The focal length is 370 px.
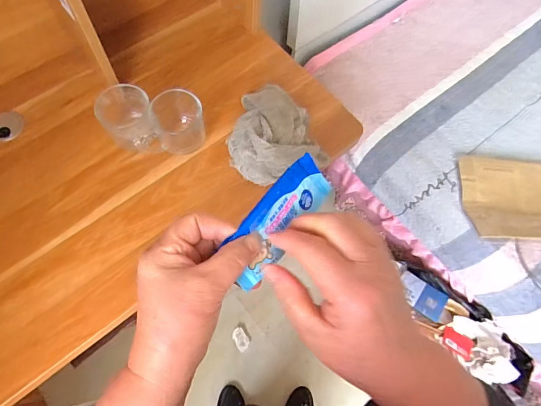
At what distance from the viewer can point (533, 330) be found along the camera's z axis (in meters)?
0.965

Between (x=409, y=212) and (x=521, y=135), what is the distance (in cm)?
39.0

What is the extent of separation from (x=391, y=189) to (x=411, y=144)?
134 mm

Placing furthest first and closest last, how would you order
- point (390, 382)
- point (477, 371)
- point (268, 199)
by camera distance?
point (477, 371)
point (268, 199)
point (390, 382)

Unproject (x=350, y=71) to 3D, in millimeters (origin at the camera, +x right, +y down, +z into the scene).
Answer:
(235, -386, 1111)

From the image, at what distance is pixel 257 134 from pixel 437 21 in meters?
0.987

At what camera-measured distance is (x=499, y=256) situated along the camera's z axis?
97.2 centimetres

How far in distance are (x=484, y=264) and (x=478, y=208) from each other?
0.168m

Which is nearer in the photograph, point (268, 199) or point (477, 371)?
point (268, 199)

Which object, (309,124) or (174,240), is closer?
(174,240)

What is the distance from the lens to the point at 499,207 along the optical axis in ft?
3.126

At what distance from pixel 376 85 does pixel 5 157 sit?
93.0 cm

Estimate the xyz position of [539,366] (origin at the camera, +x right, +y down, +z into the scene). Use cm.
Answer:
(70.3, 42.8, 99.8)

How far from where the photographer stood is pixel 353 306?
20.9 centimetres

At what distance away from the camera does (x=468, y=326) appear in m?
1.064

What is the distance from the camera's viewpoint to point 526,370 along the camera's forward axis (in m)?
1.049

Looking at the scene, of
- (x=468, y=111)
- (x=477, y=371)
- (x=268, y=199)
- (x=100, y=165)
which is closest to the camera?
(x=268, y=199)

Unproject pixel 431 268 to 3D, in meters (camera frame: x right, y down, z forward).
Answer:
(0.484, 0.198, 1.138)

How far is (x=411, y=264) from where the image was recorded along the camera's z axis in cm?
117.7

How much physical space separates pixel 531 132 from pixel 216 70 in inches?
36.81

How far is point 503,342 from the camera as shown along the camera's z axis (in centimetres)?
104.7

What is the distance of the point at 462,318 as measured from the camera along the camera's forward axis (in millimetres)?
1072

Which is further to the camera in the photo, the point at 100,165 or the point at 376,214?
the point at 376,214
